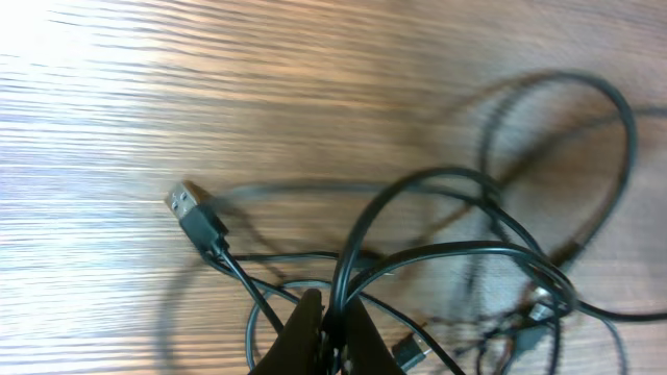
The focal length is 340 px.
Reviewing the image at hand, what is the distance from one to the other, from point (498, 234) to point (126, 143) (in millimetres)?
192

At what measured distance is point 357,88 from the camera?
14.7cm

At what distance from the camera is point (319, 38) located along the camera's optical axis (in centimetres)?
13.7

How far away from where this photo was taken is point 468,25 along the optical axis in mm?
147

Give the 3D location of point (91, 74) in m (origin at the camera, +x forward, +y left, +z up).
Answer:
(0.125, 0.091, 0.043)

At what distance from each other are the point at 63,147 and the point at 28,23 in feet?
0.144

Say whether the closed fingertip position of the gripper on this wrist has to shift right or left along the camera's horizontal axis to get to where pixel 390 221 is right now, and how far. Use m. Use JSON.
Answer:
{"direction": "right", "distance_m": 0.030}

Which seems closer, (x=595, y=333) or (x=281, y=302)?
(x=281, y=302)

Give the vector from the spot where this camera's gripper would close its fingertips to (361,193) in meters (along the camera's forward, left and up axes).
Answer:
(0.070, -0.014, 0.031)

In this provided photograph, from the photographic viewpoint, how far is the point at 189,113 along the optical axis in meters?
0.137

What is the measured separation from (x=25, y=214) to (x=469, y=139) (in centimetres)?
19.9

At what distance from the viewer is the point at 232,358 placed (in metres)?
0.186

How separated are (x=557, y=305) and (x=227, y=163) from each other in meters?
0.224

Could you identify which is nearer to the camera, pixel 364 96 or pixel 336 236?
pixel 364 96

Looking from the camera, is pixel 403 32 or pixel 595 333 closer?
pixel 403 32

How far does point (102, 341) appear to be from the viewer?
0.543ft

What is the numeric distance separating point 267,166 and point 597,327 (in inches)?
10.45

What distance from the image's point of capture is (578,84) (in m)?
0.169

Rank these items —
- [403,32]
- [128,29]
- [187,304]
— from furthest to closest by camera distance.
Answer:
[187,304], [403,32], [128,29]

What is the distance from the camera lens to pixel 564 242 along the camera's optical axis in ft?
0.675

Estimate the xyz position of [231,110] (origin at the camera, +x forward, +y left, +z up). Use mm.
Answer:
(140, 42, 32)

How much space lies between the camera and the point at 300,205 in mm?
161

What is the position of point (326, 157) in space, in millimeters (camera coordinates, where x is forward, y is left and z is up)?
(155, 3, 14)

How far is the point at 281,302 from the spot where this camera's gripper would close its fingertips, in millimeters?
92

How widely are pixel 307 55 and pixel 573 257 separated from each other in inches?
8.03

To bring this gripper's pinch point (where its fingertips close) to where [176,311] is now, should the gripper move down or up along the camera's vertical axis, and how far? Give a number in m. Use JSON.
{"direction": "down", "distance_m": 0.028}

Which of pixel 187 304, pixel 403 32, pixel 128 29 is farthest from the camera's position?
pixel 187 304
